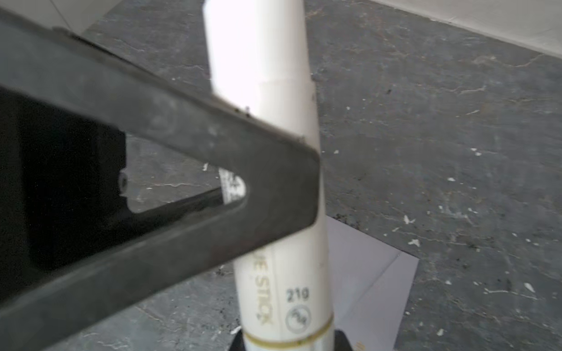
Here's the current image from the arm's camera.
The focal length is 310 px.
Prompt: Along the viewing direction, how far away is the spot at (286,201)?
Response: About 61 millimetres.

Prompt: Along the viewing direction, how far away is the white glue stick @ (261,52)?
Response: About 64 millimetres.

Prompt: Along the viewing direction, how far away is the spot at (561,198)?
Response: About 329 millimetres.

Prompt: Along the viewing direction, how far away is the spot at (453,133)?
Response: About 379 millimetres.

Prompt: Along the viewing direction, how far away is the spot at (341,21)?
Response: About 494 millimetres.

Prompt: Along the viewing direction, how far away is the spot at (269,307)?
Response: About 69 millimetres.

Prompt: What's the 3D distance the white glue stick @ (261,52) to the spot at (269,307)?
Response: About 52 millimetres.

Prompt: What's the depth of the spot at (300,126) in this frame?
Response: About 68 millimetres.

